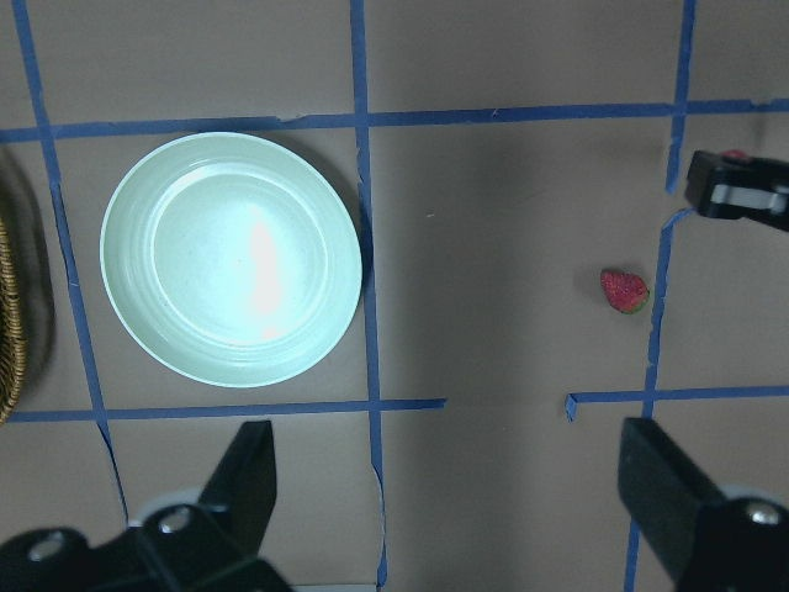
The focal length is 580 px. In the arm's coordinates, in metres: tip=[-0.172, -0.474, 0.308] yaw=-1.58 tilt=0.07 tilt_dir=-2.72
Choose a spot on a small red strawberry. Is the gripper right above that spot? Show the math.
Small red strawberry: at (625, 290)
Going straight down, the gripper lands at: (416, 239)
Error right in the image ≈ 0.162 m
Error up in the image ≈ -0.041 m
Image right, in the arm's axes = (cos(yaw), sin(yaw)) = (cos(-1.58), sin(-1.58)) = (-0.009, -1.000)
Image up, in the arm's axes = (-sin(yaw), cos(yaw)) = (1.000, -0.009)
Move = error right × image right + error up × image up = 0.162 × (-0.009, -1.000) + (-0.041) × (1.000, -0.009) = (-0.042, -0.162) m
Goal = tip + move = (-0.172, -0.474) + (-0.042, -0.162) = (-0.214, -0.636) m
Distance to move = √((-0.042)² + (-0.162)²) = 0.167 m
Lined up (within 0.02 m)? 0.167 ≥ 0.02, so no
